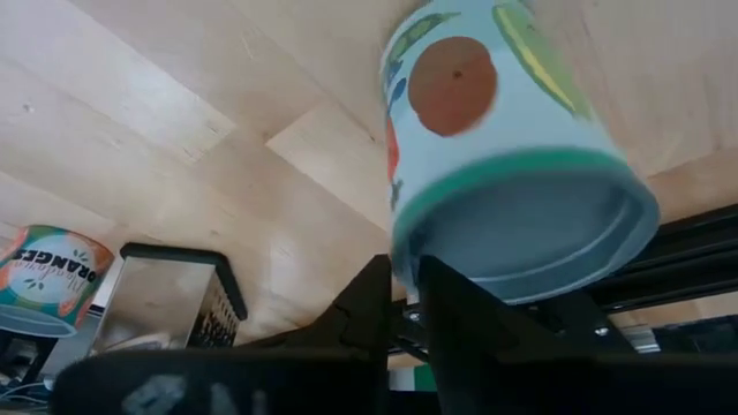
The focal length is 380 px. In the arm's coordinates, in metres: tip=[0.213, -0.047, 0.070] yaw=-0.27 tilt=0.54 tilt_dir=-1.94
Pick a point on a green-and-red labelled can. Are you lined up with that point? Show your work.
Green-and-red labelled can: pixel (54, 263)
Spot straight below the gripper: (406, 101)
Gap right in the image ≈ -0.224 m
Gap up in the image ≈ -0.119 m
Image right, in the arm's axes = (cos(yaw), sin(yaw)) = (cos(-0.27), sin(-0.27)) = (0.964, -0.267)
Image up, in the arm's axes = (-sin(yaw), cos(yaw)) = (0.267, 0.964)
Move = gap right * image right + gap up * image up = -0.224 * (0.964, -0.267) + (-0.119) * (0.267, 0.964) = (-0.248, -0.055) m
Goal = tip + move = (0.213, -0.047) + (-0.248, -0.055) = (-0.035, -0.102) m
Length of the move = sqrt((-0.248)^2 + (-0.055)^2) = 0.254 m
Lined up (within 0.02 m)? 0.254 >= 0.02, so no
